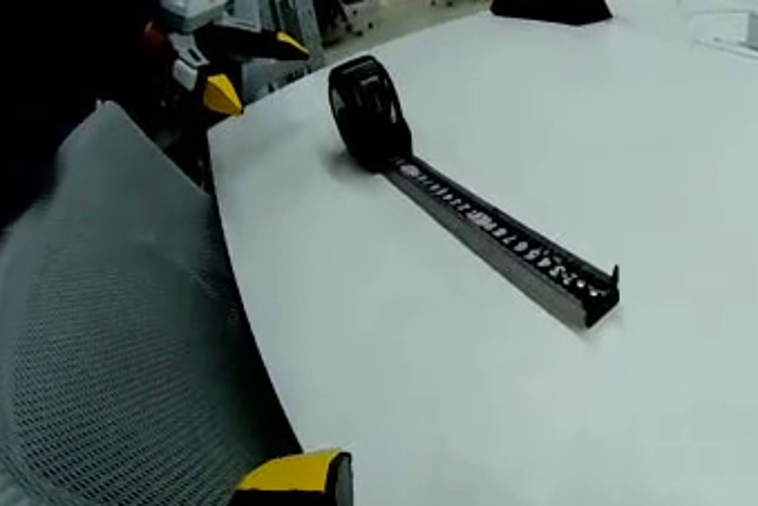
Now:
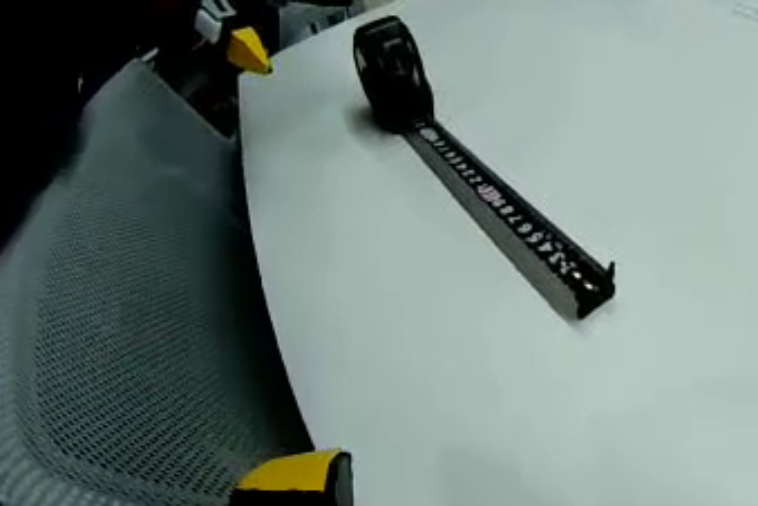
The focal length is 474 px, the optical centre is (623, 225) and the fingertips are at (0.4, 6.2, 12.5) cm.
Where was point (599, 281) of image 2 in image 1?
[605, 288]
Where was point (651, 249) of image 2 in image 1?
[647, 259]
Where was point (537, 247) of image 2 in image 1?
[536, 263]
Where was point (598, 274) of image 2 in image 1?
[602, 281]
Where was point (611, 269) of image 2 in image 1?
[615, 276]
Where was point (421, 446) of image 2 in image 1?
[421, 460]
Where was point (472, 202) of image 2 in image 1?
[462, 228]
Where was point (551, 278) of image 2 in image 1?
[553, 291]
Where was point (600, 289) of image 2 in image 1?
[606, 296]
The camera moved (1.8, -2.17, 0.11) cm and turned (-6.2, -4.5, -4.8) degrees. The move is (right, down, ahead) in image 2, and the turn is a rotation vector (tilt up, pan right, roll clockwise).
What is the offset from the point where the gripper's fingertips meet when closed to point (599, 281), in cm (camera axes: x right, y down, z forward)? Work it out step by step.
In image 1: (605, 288)
Lens distortion: small
Without the rotation = (605, 288) rotated by (6.2, 4.5, 4.8) degrees = (639, 236)
Parallax in y = 236 − 281 = -45 px
Pixels from centre = 236 − 225 = 11 px
Depth = (focal length × move down − pixels from centre × move ahead) ÷ parallax = (474 × (-2.17) − 11 × 0.11) ÷ (-45) = (-1028.58 − 1.21) ÷ (-45) = -1029.79 ÷ (-45) = 22.9 cm
Right of the camera = (x − centre x) × depth ÷ focal length = (599 − 623) × 22.9 ÷ 474 = -1.2 cm
Down from the camera = (y − centre y) × depth ÷ focal length = (281 − 225) × 22.9 ÷ 474 = 2.7 cm
From the fingertips = (right, down, depth) − fingertips = (-1.2, 2.7, 22.9) − (0.4, 6.2, 12.5) = (-1.6, -3.5, 10.4) cm
Between the fingers? no
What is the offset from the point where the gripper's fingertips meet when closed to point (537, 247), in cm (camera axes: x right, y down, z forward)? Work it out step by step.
In image 1: (536, 263)
Lens distortion: small
Without the rotation = (536, 263) rotated by (6.2, 4.5, 4.8) degrees = (573, 206)
Parallax in y = 206 − 247 = -41 px
Pixels from centre = 206 − 225 = -19 px
Depth = (focal length × move down − pixels from centre × move ahead) ÷ parallax = (474 × (-2.17) − (-19) × 0.11) ÷ (-41) = (-1028.58 − (-2.09)) ÷ (-41) = -1026.49 ÷ (-41) = 25.0 cm
Right of the camera = (x − centre x) × depth ÷ focal length = (537 − 623) × 25.0 ÷ 474 = -4.5 cm
Down from the camera = (y − centre y) × depth ÷ focal length = (247 − 225) × 25.0 ÷ 474 = 1.2 cm
From the fingertips = (right, down, depth) − fingertips = (-4.5, 1.2, 25.0) − (0.4, 6.2, 12.5) = (-4.9, -5.0, 12.5) cm
Between the fingers? no
